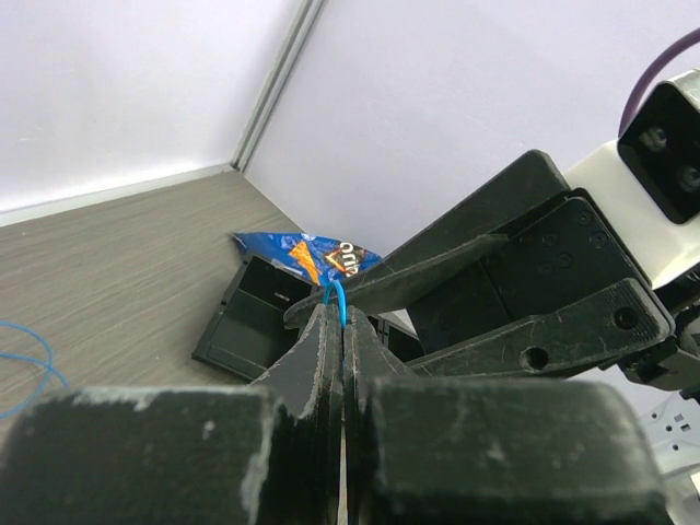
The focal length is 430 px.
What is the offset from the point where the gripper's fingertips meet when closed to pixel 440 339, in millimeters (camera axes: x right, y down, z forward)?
(45, 17, 51)

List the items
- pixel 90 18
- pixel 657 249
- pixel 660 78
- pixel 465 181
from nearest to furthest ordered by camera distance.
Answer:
pixel 657 249 < pixel 90 18 < pixel 660 78 < pixel 465 181

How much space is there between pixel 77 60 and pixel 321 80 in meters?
0.422

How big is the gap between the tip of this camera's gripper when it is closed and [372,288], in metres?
0.026

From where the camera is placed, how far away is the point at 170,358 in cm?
54.6

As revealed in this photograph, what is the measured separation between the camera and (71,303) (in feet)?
1.734

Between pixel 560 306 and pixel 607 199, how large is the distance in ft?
0.152

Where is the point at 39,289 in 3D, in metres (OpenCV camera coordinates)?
(-0.380, 0.030, 0.519)

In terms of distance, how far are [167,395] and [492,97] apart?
76.4 centimetres

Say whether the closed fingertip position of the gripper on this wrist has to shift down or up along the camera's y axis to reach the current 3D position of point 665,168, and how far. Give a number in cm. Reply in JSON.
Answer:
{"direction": "up", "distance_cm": 5.3}

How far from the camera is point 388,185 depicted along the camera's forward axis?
83.0 centimetres

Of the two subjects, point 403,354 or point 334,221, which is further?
point 334,221

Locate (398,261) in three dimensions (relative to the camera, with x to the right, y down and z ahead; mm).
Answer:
(19, -1, 172)

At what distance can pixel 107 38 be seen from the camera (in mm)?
531

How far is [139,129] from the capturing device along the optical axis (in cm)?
67.5

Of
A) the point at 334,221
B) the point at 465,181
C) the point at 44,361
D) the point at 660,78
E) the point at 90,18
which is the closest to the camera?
the point at 44,361

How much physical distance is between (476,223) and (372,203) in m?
0.693

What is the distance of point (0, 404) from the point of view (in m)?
0.420

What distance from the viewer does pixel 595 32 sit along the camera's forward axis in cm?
61.1

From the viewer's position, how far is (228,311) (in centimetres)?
64.3

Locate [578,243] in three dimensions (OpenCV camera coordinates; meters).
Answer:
(0.087, -0.008, 0.164)

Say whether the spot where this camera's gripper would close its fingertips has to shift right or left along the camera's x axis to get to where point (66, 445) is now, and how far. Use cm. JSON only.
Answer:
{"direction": "left", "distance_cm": 1.8}

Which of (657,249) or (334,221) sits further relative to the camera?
(334,221)

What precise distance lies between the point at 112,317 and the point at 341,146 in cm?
51.5

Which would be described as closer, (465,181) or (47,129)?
(47,129)

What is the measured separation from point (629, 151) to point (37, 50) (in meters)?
0.591

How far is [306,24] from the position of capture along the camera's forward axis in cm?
77.9
